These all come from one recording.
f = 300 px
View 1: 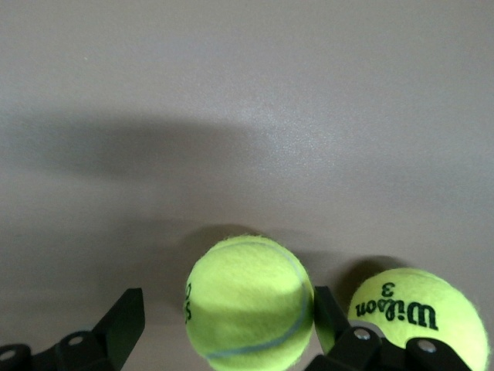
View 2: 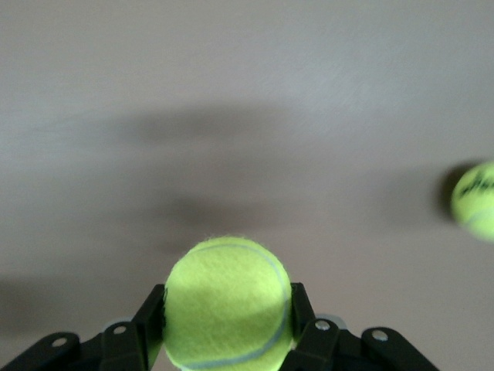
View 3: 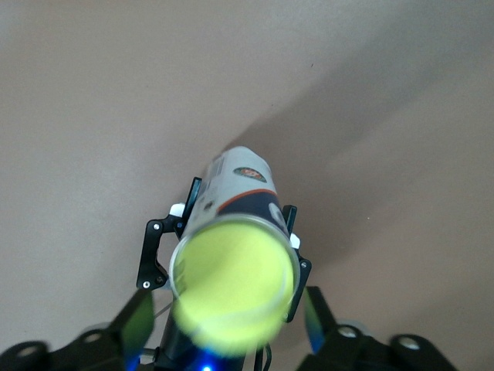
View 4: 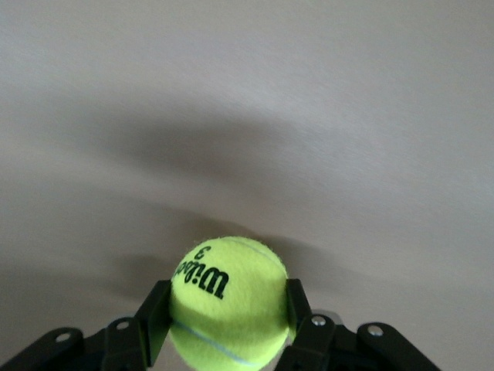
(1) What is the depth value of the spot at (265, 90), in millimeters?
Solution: 173 millimeters
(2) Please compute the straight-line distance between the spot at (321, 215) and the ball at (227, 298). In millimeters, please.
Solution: 83 millimeters
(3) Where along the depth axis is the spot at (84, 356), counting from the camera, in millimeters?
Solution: 104 millimeters
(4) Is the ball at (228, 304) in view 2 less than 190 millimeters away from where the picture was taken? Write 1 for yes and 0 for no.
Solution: 1
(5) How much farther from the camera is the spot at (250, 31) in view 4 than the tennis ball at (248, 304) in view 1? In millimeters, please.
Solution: 36 millimeters
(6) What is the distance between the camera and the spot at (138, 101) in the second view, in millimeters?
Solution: 294 millimeters
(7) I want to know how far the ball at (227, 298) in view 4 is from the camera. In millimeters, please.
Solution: 128 millimeters
